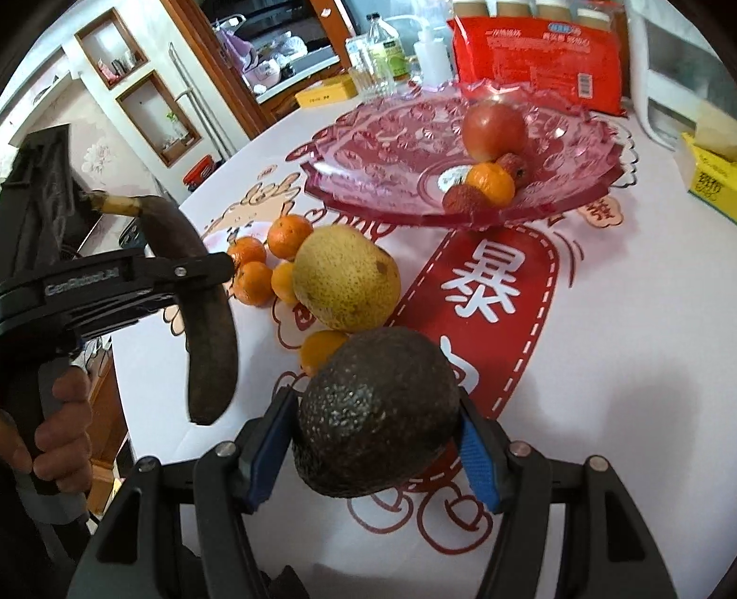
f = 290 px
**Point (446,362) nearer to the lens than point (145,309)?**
Yes

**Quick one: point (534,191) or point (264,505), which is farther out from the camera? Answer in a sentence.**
Between point (264,505) and point (534,191), the more distant from the lens is point (534,191).

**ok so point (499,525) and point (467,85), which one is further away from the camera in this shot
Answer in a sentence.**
Of point (499,525) and point (467,85), the one with the larger depth is point (467,85).

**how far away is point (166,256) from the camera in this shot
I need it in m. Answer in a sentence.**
The camera's distance to point (166,256) comes out to 0.135m.

